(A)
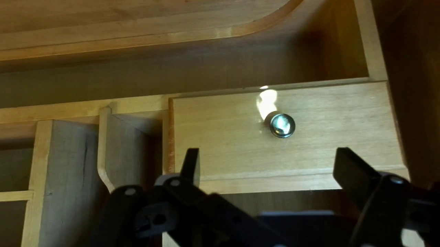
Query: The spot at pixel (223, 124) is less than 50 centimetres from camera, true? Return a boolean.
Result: True
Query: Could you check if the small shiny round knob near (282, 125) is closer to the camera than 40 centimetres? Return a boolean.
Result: True
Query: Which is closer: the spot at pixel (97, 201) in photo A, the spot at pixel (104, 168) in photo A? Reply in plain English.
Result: I'd say the spot at pixel (104, 168) in photo A.
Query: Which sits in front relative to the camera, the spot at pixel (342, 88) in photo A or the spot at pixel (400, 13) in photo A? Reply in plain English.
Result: The spot at pixel (342, 88) in photo A is in front.
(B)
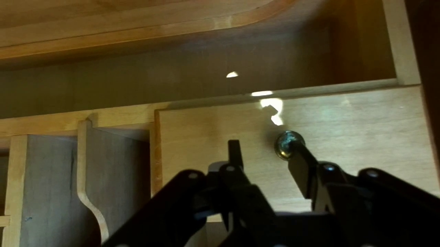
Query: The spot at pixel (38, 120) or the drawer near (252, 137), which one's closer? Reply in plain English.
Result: The drawer near (252, 137) is closer to the camera.
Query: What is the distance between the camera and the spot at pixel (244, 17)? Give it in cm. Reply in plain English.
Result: Somewhere near 35.0 centimetres.
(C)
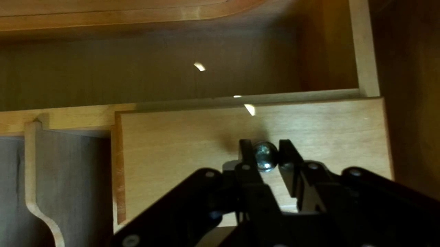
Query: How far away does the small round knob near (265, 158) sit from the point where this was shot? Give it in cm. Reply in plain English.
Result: Maybe 17.4 centimetres.
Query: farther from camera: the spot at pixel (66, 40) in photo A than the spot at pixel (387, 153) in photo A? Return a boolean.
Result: True
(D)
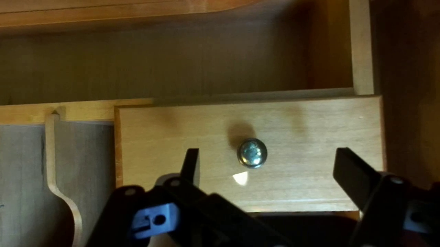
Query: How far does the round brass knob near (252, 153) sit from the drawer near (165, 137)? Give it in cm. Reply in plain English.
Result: Around 7.5 centimetres, point to point.
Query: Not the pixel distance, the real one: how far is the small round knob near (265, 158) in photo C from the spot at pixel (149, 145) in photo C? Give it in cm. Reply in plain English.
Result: Best guess: 8.6 centimetres.
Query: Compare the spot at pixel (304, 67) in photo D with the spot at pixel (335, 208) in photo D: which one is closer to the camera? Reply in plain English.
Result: The spot at pixel (335, 208) in photo D.
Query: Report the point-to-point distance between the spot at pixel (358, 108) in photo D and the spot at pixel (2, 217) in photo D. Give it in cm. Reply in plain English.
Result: About 34.4 centimetres, straight-line.
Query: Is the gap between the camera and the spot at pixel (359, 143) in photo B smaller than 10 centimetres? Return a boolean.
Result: False
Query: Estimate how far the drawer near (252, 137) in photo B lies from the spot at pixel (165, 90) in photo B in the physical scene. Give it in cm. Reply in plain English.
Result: That's roughly 23.1 centimetres.
